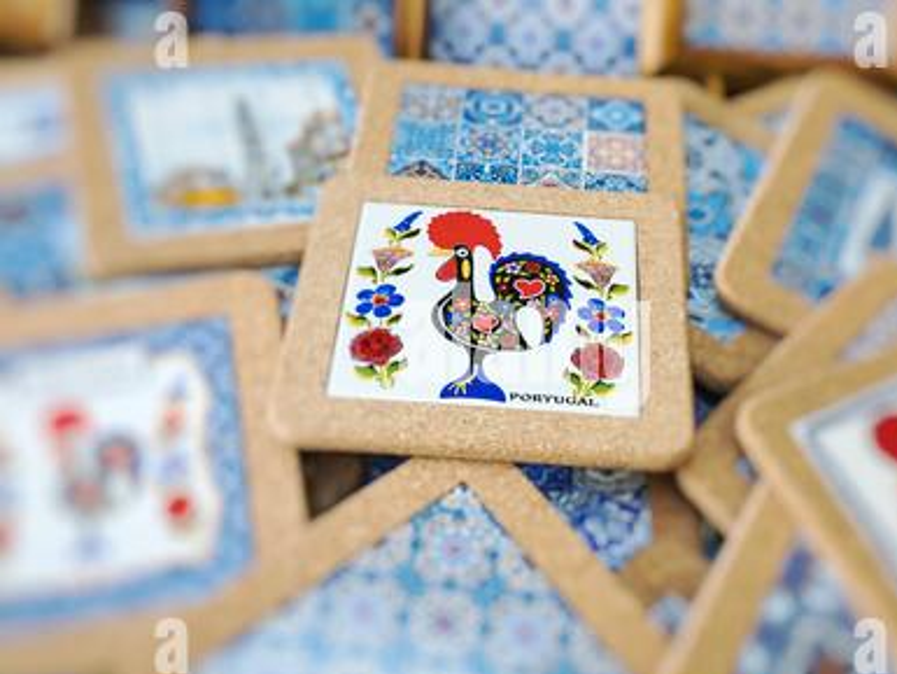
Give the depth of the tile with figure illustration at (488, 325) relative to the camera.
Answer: 42.0 centimeters
